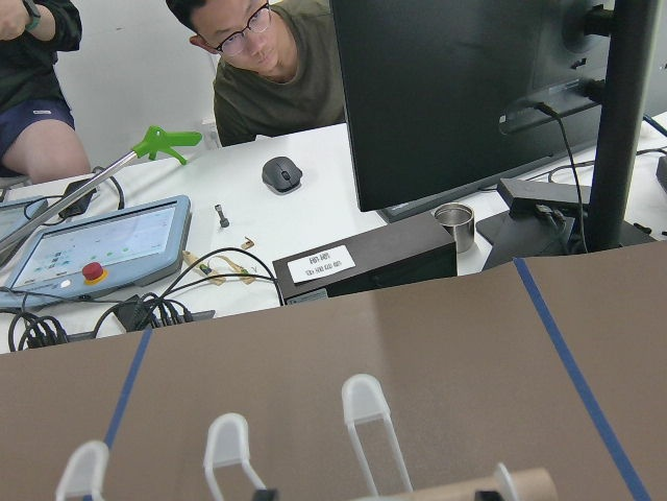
How far is the surface at (127,180) located from the surface at (427,166)? Tell me briefly.
Answer:
Looks like 78.4 cm.
How far is the surface at (566,167) located from the surface at (426,321)? Tell me briefly.
Answer:
Looks like 47.5 cm.
How far is the surface at (198,182) located from the surface at (569,442)? Tell me briefly.
Answer:
Looks like 85.4 cm.
What's the range from the camera to the surface at (125,266)? Tell me briefly.
Answer:
76.0 cm, roughly.
The surface at (426,321) is it farther from camera than the surface at (569,442)?
Answer:
Yes.
So how far away from us is the surface at (198,182) in this picture? Tell me briefly.
Answer:
Looks like 101.3 cm.
Does the surface at (127,180) or the surface at (566,167) sit farther from the camera? Tell me briefly.
Answer:
I think the surface at (127,180).
Estimate the camera's range to the surface at (427,166). Tell me briefly.
Answer:
54.8 cm.
